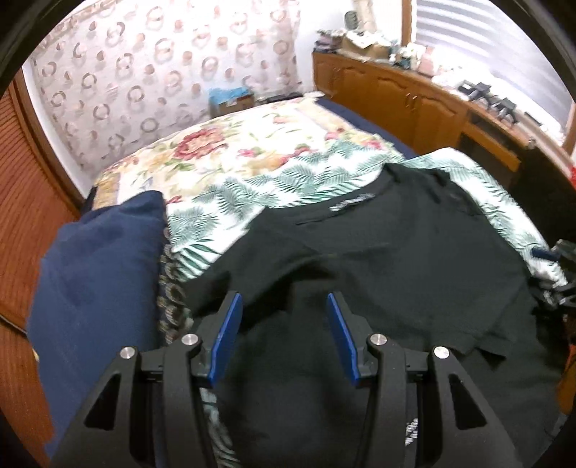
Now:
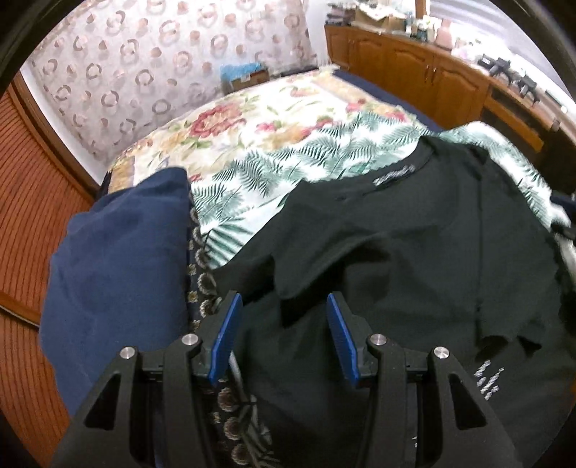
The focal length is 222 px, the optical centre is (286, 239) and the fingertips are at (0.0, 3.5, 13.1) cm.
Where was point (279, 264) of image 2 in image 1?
[236, 278]
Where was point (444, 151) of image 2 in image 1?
[405, 177]
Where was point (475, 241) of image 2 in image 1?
[428, 260]
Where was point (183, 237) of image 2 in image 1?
[156, 251]
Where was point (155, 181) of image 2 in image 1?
[136, 202]
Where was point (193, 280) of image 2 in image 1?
[162, 289]
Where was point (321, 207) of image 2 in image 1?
[280, 231]
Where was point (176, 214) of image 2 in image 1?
[152, 231]
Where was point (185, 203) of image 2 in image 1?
[160, 222]
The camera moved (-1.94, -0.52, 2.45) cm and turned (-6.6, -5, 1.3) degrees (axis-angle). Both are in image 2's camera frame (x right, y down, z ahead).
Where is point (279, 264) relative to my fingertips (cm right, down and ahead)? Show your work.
Match in image 1: (236, 278)
Lens distortion: too large to triangulate
Estimated depth ≈ 15.2 cm
Right of the camera = (x - centre x) · depth / focal length = (279 - 286) · 15.2 / 222 = -0.5 cm
Down from the camera = (y - centre y) · depth / focal length = (264 - 239) · 15.2 / 222 = 1.7 cm
From the fingertips = (right, down, depth) - fingertips = (-0.5, 1.7, 15.2) - (0.0, 3.5, 13.1) = (-0.5, -1.8, 2.1) cm
Between the fingers? no
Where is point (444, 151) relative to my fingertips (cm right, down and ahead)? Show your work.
Match in image 1: (405, 177)
Lens distortion: too large to triangulate
Estimated depth ≈ 21.6 cm
Right of the camera ≈ 20.3 cm
Down from the camera ≈ -11.2 cm
From the fingertips = (right, down, depth) - fingertips = (20.3, -11.2, 21.6) - (0.0, 3.5, 13.1) = (20.3, -14.7, 8.5) cm
Between the fingers? no
